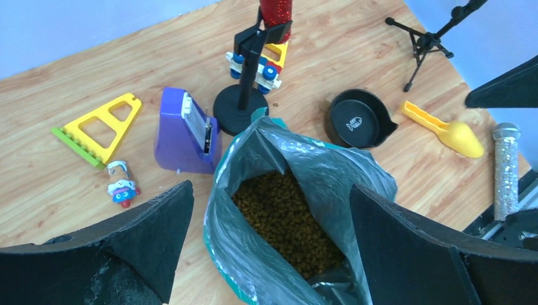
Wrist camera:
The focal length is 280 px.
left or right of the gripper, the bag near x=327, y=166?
right
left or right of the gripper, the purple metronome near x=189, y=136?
left
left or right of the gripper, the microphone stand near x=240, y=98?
left
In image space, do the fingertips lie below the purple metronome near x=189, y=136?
yes
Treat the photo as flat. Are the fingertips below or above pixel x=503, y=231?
above
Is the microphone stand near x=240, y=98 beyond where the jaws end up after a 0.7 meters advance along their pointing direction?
no
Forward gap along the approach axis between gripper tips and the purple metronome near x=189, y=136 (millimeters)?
roughly 167 millimeters
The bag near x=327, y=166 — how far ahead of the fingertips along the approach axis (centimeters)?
roughly 4.2 centimeters
